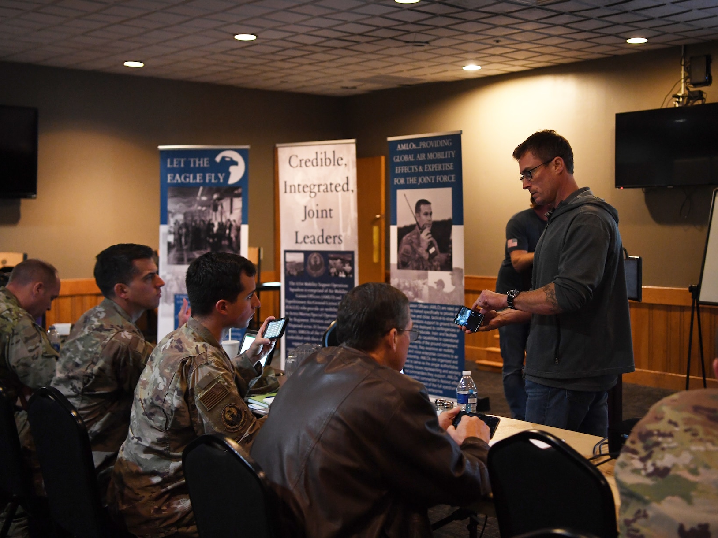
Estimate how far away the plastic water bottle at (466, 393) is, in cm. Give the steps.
Edges: (467, 370), (467, 411)
True size ≈ 16.0 cm
Size in pixels = 411 - 370 = 41 px
Focal length ≈ 750 px
Depth = focal length × true size / size in pixels = 750 × 16.0 / 41 = 292.7 cm
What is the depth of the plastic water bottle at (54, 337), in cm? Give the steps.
Edges: (49, 328), (60, 350)
True size ≈ 13.6 cm
Size in pixels = √((60 - 49)² + (350 - 328)²) = 25 px
Depth = focal length × true size / size in pixels = 750 × 13.6 / 25 = 408.0 cm
